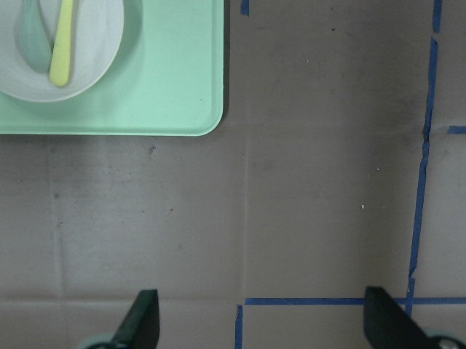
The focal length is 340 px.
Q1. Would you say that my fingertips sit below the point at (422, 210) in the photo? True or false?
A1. True.

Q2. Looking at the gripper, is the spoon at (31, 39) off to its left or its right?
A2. Left.

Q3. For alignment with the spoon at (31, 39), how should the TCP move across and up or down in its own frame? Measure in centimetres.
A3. Left: 25.8 cm; up: 19.3 cm.

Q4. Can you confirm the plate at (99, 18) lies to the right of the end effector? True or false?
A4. False.

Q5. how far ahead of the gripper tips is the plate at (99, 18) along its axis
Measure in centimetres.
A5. 27.2 cm.

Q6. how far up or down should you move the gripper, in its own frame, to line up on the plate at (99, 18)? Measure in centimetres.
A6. Up: 21.7 cm.

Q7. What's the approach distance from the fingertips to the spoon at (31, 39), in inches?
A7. 10.6 in.

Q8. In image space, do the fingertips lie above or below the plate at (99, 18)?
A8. Below.

